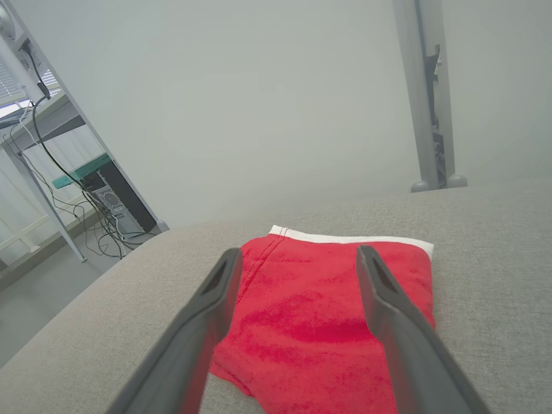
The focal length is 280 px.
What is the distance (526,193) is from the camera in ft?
0.936

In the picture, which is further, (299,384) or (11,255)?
(11,255)

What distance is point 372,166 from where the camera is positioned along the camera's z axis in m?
0.662

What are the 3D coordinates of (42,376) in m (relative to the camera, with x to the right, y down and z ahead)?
(-0.289, 0.209, 0.343)

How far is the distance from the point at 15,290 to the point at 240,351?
2260mm

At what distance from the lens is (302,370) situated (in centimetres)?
15.1

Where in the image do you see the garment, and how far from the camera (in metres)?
(306,313), 0.184 metres

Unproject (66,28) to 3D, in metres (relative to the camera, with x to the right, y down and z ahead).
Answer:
(-0.552, -0.470, 0.797)

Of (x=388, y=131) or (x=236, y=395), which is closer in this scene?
(x=236, y=395)

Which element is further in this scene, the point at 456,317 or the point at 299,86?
the point at 299,86

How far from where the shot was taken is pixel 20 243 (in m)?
1.934

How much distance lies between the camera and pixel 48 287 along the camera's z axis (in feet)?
5.495

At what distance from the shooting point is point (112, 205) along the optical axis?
152.7cm

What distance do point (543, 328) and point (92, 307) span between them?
545 millimetres

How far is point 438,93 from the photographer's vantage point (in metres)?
0.539

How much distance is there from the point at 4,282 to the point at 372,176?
7.426 ft

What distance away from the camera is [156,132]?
87.9 centimetres
